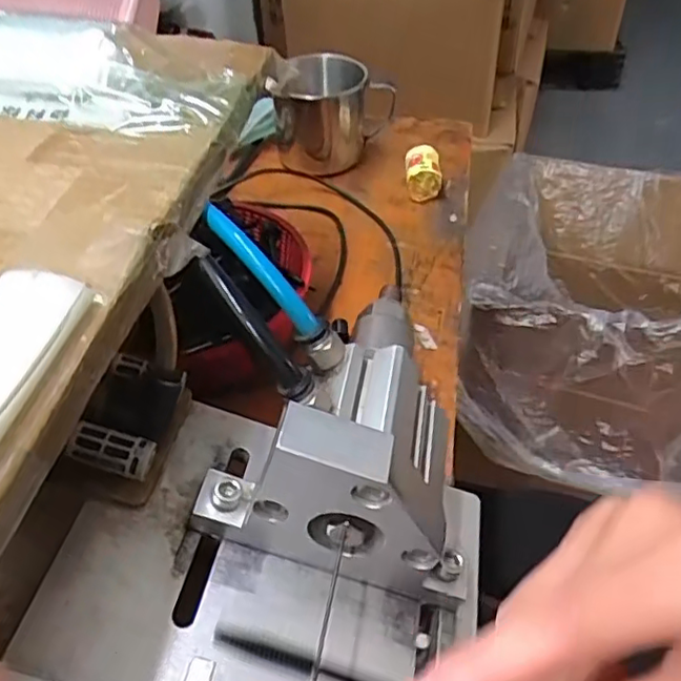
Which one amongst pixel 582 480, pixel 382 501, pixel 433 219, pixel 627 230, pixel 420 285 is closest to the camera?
pixel 382 501

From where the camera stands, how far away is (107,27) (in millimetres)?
289

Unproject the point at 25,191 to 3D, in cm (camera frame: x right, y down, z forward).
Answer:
(-11.3, -5.3, 23.5)

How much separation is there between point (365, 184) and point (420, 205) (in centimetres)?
4.9

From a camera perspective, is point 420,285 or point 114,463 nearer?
point 114,463

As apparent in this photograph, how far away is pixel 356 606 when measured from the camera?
9.74 inches

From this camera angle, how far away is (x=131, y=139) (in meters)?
0.262

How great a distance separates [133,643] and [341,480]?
3.44 inches

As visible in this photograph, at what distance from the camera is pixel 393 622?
9.76 inches

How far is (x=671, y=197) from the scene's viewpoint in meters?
1.033

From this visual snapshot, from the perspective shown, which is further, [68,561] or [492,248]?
[492,248]

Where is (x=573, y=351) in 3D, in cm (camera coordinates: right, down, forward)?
(29.0, 1.4, 82.0)

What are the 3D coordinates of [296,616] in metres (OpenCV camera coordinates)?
(-0.016, 0.100, 0.237)

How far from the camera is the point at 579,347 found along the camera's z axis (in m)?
0.811

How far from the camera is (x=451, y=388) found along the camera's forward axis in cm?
36.2

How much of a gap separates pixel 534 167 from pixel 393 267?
0.746 meters

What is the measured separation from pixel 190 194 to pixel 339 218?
0.793 ft

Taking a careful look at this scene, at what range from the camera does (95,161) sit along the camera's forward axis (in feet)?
0.823

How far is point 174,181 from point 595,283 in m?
0.984

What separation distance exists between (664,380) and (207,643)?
717mm

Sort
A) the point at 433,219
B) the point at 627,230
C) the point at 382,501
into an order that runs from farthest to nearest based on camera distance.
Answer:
the point at 627,230 → the point at 433,219 → the point at 382,501

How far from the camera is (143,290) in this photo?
0.213 m

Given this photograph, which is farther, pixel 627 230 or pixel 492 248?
pixel 627 230
